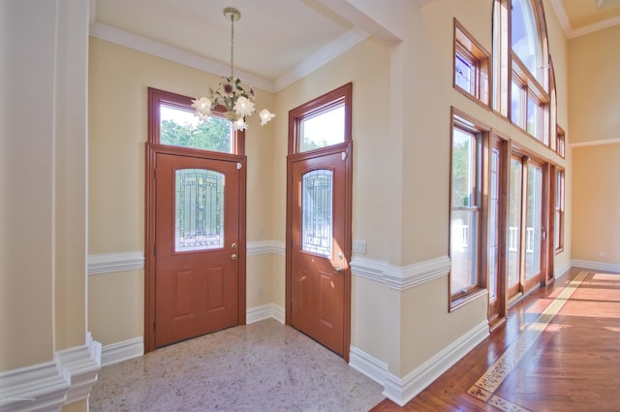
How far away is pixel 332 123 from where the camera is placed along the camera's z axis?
3.13 meters

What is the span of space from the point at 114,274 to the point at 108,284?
97 mm

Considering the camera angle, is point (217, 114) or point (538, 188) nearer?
point (217, 114)

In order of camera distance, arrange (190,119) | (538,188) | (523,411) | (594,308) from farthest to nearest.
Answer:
(538,188) → (594,308) → (190,119) → (523,411)

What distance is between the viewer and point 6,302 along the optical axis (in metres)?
0.91

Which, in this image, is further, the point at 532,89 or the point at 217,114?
the point at 532,89

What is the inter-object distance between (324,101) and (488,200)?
220 centimetres

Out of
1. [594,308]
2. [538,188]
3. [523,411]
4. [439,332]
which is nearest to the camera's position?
[523,411]

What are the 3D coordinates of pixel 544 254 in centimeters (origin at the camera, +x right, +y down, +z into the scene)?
(453, 93, 543)

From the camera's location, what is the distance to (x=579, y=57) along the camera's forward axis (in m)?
6.45

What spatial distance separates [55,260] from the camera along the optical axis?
3.34 ft

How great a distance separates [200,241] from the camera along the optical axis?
10.7ft

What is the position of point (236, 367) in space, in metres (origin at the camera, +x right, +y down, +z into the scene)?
(-0.69, 1.52, 2.65)

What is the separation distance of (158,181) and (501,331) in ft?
14.1

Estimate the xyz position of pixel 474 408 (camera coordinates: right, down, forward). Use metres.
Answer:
(1.23, 1.51, 2.11)

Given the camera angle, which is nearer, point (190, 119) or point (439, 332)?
point (439, 332)

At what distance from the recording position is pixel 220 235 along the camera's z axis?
3398 millimetres

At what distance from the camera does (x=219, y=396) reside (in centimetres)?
227

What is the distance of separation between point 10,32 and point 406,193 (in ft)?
7.34

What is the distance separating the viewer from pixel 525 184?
446 centimetres

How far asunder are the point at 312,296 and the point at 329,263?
517 millimetres

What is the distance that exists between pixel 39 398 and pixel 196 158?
256 cm

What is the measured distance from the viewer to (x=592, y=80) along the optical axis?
6273 mm
